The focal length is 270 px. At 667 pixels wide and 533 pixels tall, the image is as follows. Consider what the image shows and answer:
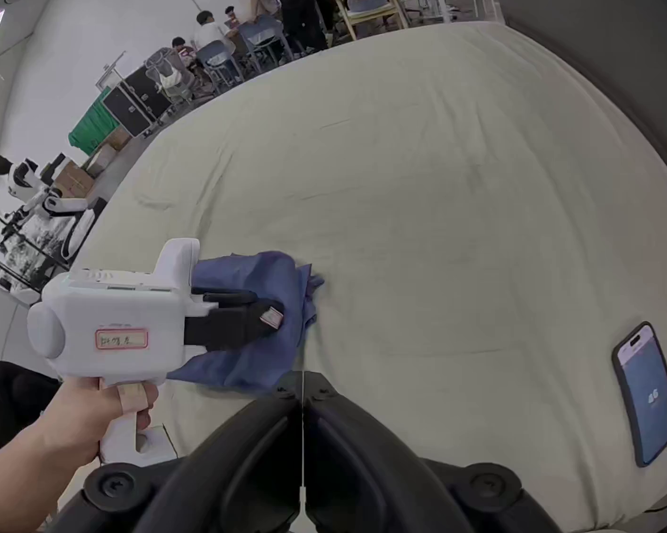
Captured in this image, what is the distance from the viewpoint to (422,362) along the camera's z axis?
258 millimetres

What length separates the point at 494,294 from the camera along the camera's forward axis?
26.4cm

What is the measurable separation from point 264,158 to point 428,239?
41.8 centimetres

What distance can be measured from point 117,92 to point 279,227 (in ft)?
18.357

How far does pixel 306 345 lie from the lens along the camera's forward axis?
308 mm

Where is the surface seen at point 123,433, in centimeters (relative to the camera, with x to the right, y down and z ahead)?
(-17.5, 14.8, 15.3)

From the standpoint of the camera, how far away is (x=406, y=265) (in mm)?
319

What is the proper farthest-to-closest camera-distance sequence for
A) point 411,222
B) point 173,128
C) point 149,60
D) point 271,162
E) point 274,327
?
point 149,60 → point 173,128 → point 271,162 → point 411,222 → point 274,327

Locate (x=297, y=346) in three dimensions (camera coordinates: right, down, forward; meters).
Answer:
(-0.040, 0.095, 0.305)

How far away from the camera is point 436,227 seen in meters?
0.331

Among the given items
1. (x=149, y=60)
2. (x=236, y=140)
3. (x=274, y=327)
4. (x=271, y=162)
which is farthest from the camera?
(x=149, y=60)

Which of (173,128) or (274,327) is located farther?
(173,128)

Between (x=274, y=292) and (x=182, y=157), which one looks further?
(x=182, y=157)

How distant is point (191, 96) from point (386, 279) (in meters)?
4.219

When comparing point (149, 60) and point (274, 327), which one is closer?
point (274, 327)

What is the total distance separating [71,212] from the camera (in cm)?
173.1

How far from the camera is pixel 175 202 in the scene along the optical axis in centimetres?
63.3

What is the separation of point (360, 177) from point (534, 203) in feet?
0.883

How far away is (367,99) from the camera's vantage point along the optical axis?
0.557m

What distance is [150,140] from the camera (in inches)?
150.67

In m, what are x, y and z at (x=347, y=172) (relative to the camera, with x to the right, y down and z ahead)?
(0.026, -0.160, 0.442)

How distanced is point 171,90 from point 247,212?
12.269ft

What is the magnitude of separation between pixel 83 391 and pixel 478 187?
497 mm
